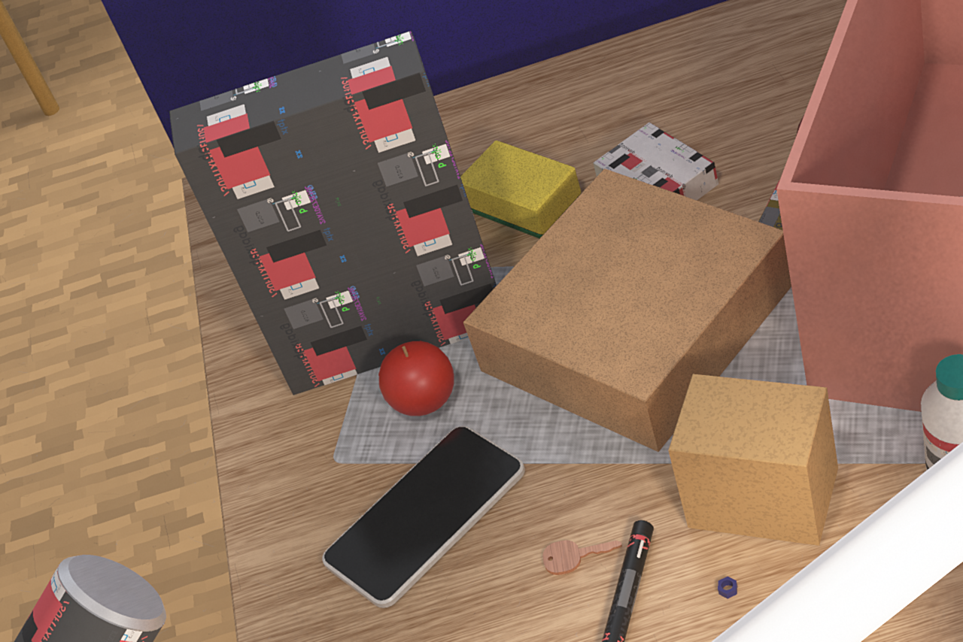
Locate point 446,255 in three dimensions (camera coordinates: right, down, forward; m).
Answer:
(-0.028, -0.053, 1.355)

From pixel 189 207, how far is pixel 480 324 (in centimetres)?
41.8

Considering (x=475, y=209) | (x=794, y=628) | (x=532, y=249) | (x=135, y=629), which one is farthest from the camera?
(x=475, y=209)

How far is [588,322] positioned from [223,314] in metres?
0.373

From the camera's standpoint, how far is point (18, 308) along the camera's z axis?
2.536 metres

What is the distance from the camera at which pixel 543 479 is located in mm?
1306

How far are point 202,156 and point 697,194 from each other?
455 mm

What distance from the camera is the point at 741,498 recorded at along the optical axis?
119.1cm

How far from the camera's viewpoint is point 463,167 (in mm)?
1578

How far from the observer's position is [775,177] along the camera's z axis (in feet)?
4.823

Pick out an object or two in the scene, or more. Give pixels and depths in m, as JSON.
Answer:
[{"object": "box", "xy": [755, 458], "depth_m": 1.152}]

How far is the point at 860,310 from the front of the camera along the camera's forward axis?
120.3cm

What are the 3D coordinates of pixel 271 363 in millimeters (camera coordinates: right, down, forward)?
(-181, 37, 1462)

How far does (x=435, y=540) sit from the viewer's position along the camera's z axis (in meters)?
1.279

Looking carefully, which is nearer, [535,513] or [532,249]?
[535,513]

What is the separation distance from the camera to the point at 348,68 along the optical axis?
1252mm

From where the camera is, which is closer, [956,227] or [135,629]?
[135,629]

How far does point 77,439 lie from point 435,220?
114.4cm
